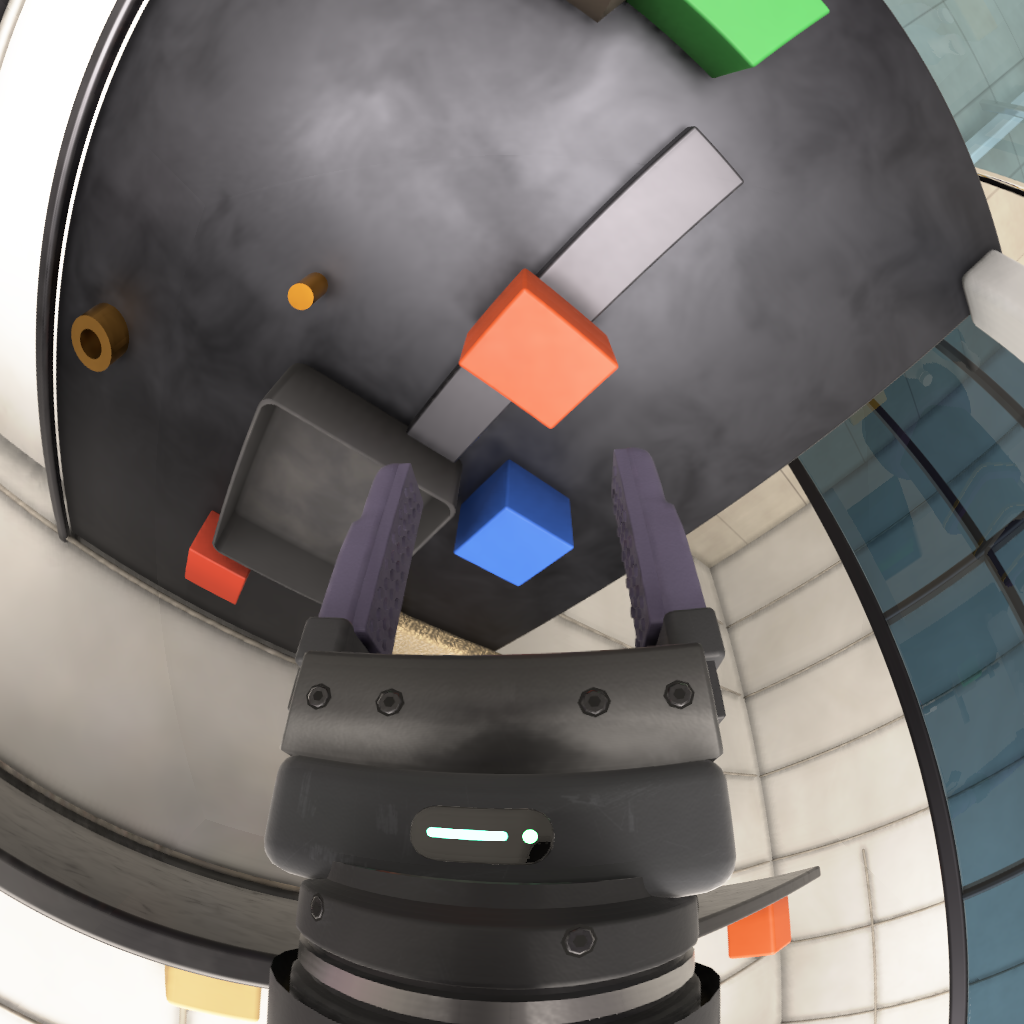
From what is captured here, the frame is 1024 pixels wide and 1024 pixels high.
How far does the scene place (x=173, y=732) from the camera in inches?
15.21

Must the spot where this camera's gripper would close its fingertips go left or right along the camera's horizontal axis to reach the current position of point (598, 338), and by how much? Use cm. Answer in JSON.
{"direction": "right", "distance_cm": 4.3}

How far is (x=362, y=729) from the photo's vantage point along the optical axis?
0.062m

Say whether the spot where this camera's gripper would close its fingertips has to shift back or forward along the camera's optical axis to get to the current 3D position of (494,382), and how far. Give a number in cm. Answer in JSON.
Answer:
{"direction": "forward", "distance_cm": 8.4}

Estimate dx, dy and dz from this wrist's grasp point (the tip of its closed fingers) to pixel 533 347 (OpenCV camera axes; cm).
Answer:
(1.0, -6.6, 7.0)

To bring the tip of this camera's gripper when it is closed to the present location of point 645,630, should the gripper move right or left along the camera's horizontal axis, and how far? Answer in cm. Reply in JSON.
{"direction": "right", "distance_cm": 2.7}

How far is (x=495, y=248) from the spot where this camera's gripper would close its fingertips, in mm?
156

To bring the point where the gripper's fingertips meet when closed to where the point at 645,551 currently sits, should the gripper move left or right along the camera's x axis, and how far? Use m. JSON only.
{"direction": "right", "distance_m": 0.028}

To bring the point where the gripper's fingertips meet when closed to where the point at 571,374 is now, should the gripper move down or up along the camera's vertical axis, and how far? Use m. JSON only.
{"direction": "up", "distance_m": 0.056}

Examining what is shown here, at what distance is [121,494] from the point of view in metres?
0.351

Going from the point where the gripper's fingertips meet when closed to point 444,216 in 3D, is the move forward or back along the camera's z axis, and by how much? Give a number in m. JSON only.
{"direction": "forward", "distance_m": 0.072}

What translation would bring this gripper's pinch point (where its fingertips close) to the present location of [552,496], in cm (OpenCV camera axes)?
(2.9, -0.1, 19.6)

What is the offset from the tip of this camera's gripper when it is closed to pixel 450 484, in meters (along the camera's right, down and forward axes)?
(-0.040, -0.008, 0.160)

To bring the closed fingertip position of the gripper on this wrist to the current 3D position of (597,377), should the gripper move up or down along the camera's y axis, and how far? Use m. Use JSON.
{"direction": "up", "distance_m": 0.055}

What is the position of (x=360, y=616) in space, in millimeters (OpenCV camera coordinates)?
(-32, 22, 90)

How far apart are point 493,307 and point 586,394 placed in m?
0.064

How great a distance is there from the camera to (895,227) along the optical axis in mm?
170

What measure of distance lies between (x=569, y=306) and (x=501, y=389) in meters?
0.057

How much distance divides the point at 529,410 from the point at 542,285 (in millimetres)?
64

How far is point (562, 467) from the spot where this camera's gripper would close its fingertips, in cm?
19.6
